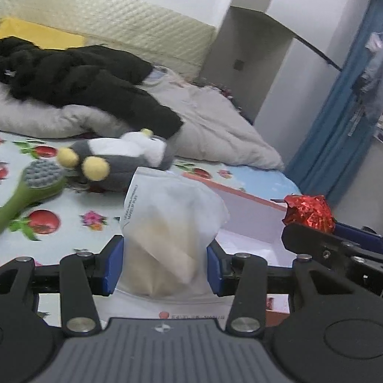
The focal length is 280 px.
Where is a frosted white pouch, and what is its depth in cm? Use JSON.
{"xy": [174, 232], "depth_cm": 13.8}
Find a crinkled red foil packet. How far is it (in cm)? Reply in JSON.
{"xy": [309, 212], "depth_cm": 17.9}
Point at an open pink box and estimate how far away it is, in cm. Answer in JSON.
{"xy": [254, 221], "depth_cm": 68.1}
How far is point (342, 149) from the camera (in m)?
2.13
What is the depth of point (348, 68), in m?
2.06
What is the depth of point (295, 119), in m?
2.33
